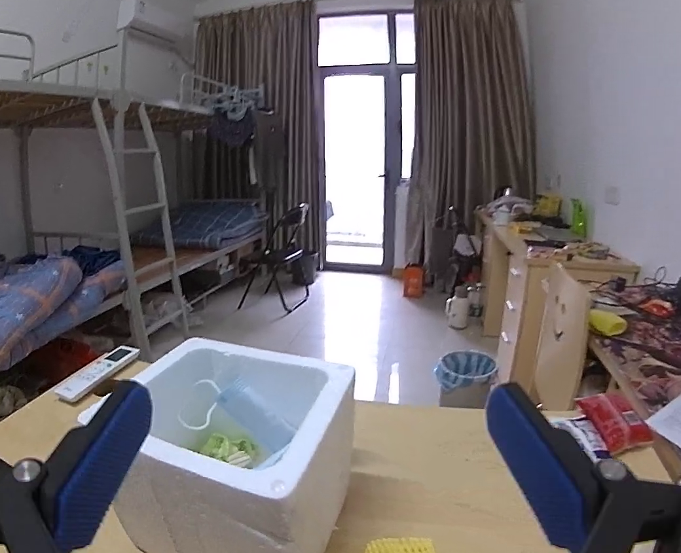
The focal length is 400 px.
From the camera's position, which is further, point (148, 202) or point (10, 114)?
point (148, 202)

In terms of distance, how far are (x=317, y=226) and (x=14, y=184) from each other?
2711mm

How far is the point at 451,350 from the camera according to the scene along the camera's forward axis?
2.357 metres

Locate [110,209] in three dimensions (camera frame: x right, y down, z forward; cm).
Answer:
(-188.5, -54.7, 289.2)

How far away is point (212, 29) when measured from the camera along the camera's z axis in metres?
3.496

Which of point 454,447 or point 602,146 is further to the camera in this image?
point 602,146

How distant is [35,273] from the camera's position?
1.318m

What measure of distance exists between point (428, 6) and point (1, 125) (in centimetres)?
359.0

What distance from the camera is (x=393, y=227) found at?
3805 millimetres

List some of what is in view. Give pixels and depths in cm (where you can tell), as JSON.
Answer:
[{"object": "white remote", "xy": [97, 372], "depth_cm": 56.6}, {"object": "bin", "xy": [463, 372]}]

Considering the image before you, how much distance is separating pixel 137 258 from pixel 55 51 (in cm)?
171.1

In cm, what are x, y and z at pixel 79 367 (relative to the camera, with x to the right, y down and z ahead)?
(-123.1, 44.1, 158.0)

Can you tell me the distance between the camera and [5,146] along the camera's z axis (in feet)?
5.898

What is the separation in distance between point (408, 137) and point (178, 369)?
3.590 meters

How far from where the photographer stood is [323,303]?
10.255 ft

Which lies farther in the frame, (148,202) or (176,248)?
(148,202)

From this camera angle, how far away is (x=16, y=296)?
1.150 metres

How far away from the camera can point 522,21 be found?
289.9 centimetres
